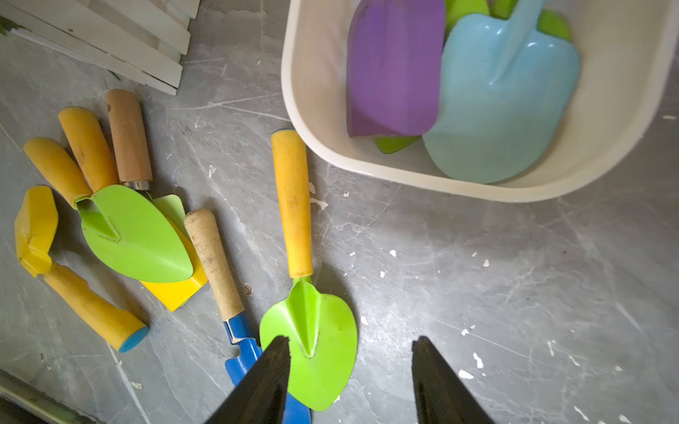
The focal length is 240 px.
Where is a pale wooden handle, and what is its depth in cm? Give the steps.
Location: (199, 221)
Edges: (195, 210), (237, 314)
Span in the image = sqrt((237 - 195)^2 + (314 - 210)^2) = 112 px
Real span: about 8.8 cm
Depth = focal length * real span / span in the image = 240 * 8.8 / 112 = 18.9 cm
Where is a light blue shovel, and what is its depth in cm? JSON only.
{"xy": [510, 69], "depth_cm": 14.1}
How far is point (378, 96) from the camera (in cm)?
14.7
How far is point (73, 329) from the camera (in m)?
0.263
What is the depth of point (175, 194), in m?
0.227
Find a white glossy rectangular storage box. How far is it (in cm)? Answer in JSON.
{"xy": [626, 33], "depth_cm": 10.3}
